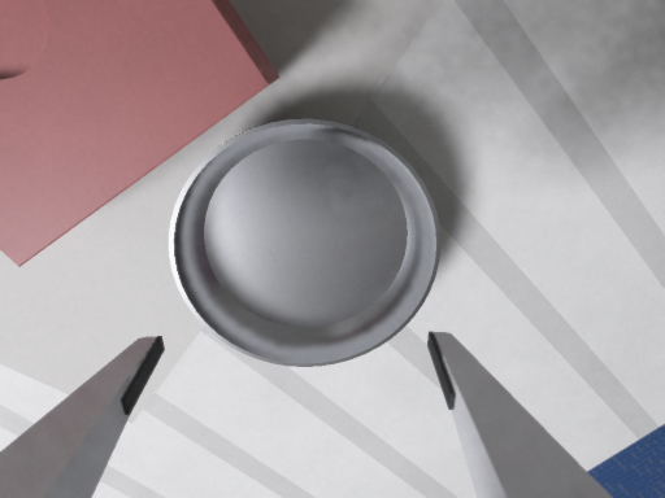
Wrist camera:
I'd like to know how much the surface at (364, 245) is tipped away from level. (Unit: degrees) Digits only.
0
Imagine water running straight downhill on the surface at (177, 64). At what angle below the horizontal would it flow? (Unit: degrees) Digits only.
0
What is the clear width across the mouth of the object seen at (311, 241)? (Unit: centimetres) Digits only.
9.7
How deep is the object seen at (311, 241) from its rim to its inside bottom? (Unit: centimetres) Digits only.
1.6
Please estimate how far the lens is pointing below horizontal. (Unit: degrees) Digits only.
66
